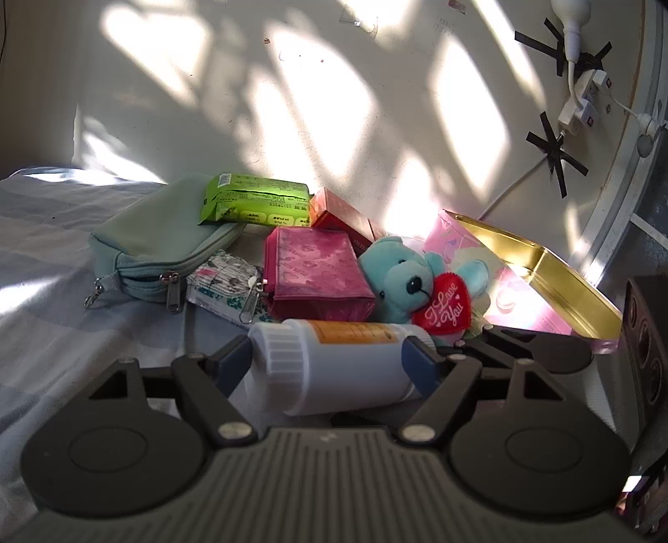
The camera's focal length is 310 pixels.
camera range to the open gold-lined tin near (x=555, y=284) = 50.2 cm
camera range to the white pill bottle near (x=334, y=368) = 13.1 cm
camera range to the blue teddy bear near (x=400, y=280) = 21.2 cm
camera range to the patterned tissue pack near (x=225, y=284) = 21.0 cm
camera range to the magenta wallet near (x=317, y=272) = 21.6 cm
